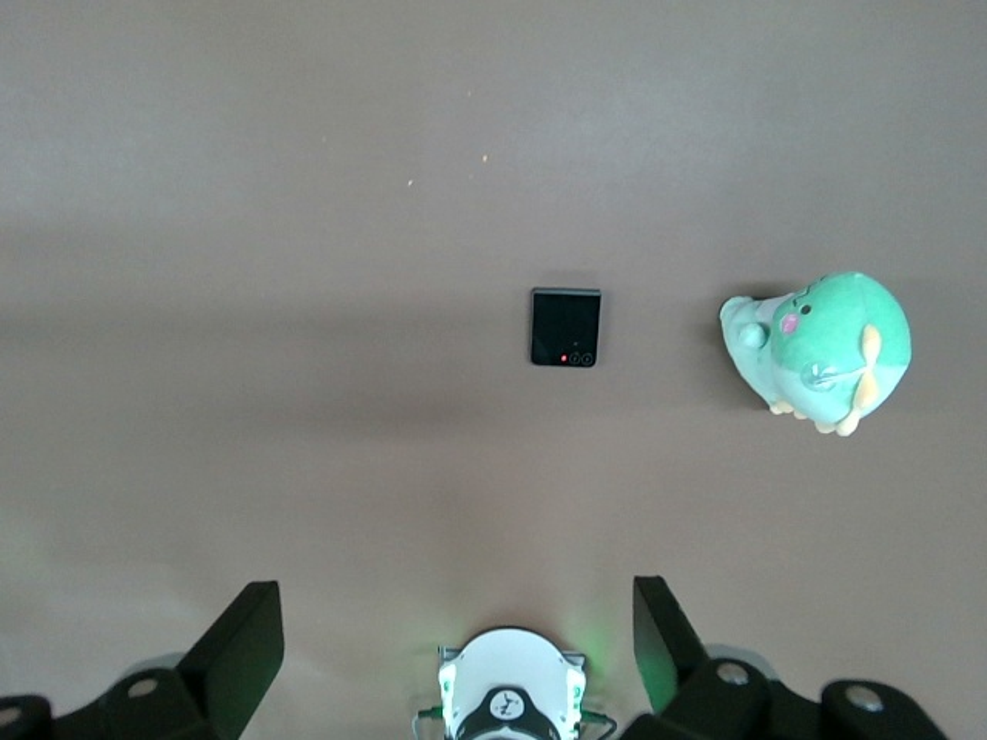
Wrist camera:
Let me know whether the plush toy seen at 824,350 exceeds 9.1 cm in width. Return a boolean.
true
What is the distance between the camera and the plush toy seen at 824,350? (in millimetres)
I'd say 465 mm.
